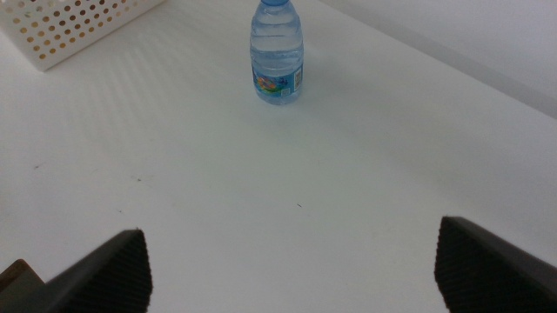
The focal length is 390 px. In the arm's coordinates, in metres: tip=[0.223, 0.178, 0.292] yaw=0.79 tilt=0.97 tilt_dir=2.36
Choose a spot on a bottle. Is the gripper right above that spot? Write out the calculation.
Bottle: at (277, 54)
Where the gripper would land: below the picture
Offset right in the picture ≈ -0.008 m
Offset up in the picture ≈ 0.327 m
Picture right, in the arm's axes = (cos(yaw), sin(yaw)) = (cos(0.79), sin(0.79)) = (0.704, 0.710)
Picture up, in the arm's axes = (-sin(yaw), cos(yaw)) = (-0.710, 0.704)
Move = offset right × picture right + offset up × picture up = -0.008 × (0.704, 0.710) + 0.327 × (-0.710, 0.704) = (-0.238, 0.225) m
Target = tip + move = (0.223, 0.178) + (-0.238, 0.225) = (-0.015, 0.403) m
Length of the move = √((-0.238)² + 0.225²) = 0.328 m
Lined up (within 0.02 m)? 0.328 ≥ 0.02, so no
